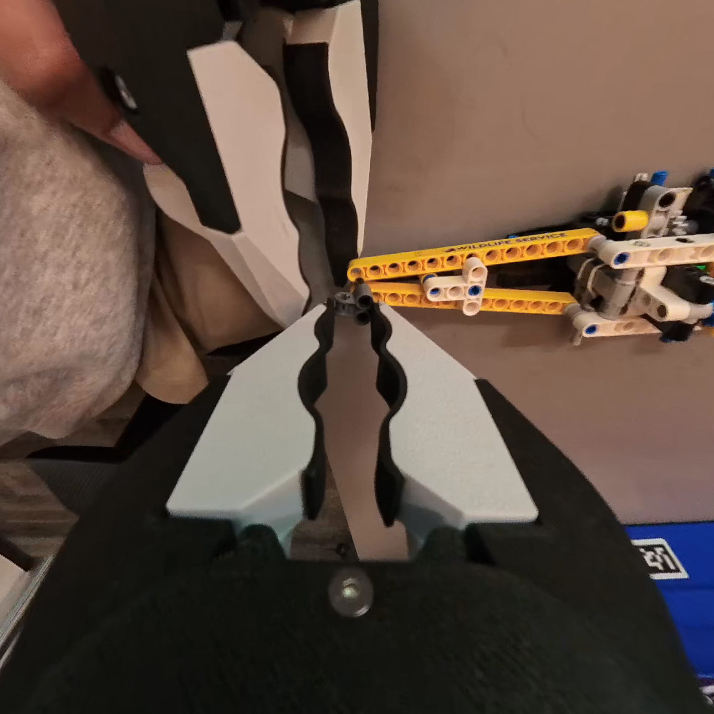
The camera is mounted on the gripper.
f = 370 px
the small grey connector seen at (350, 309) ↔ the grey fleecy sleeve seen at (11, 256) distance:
12.1 centimetres
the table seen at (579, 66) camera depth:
13.5 centimetres
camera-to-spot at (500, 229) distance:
17.6 centimetres
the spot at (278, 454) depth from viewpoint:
7.5 centimetres
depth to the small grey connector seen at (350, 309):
14.5 centimetres
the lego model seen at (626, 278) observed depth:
14.0 centimetres
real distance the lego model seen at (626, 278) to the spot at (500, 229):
5.9 centimetres
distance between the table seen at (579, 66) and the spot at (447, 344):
13.8 centimetres
